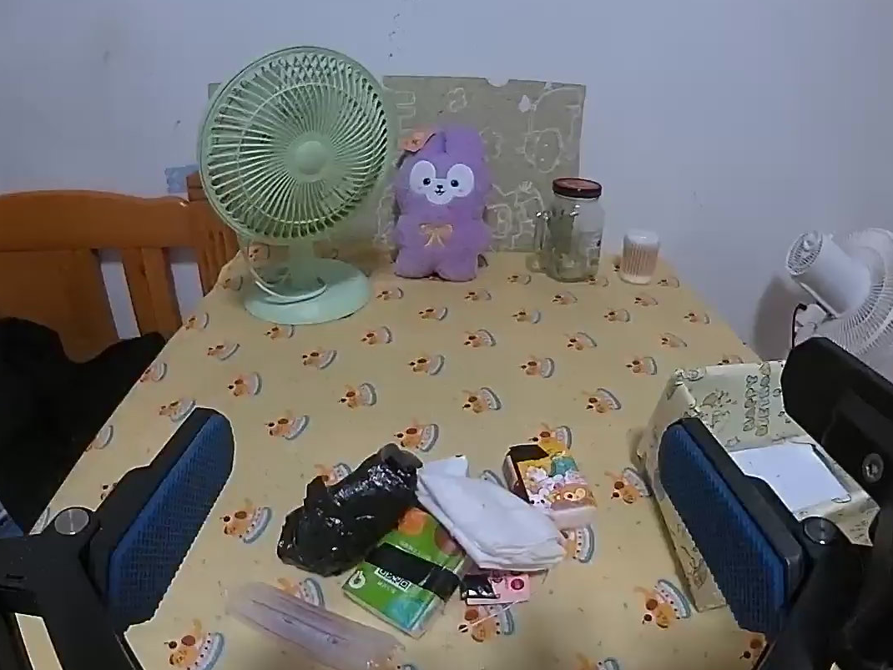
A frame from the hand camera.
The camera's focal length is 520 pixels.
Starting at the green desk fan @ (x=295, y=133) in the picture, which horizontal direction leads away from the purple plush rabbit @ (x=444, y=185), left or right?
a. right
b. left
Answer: b
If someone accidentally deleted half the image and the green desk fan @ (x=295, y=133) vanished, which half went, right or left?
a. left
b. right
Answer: a
